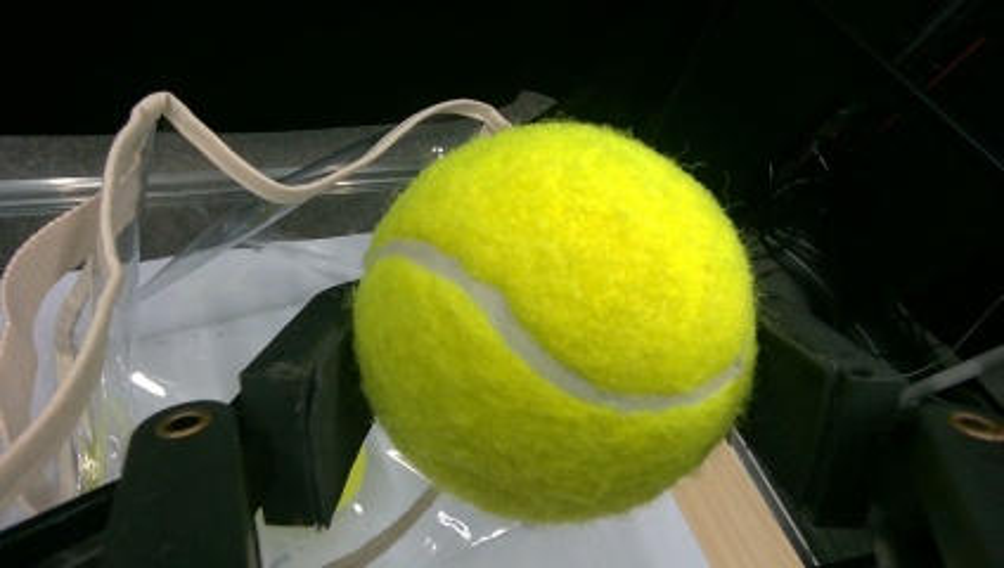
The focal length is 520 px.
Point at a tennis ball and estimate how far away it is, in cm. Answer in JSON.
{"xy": [555, 311], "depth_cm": 6.0}
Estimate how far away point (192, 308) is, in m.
0.360
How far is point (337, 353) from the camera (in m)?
0.077
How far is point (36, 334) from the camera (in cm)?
32.2
